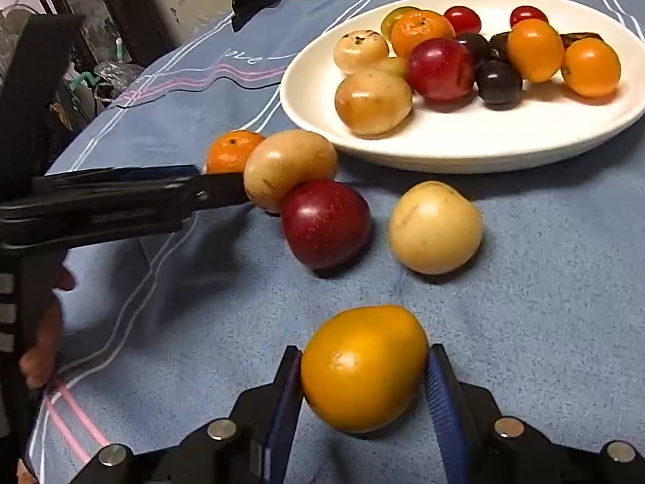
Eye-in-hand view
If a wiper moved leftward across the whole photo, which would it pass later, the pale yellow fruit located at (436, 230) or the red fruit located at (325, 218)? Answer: the red fruit
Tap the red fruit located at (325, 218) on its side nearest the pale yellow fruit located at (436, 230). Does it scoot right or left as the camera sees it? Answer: left
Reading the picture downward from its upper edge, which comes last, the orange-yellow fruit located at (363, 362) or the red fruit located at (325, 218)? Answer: the orange-yellow fruit
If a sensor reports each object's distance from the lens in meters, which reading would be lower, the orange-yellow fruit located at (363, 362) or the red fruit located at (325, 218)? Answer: the orange-yellow fruit
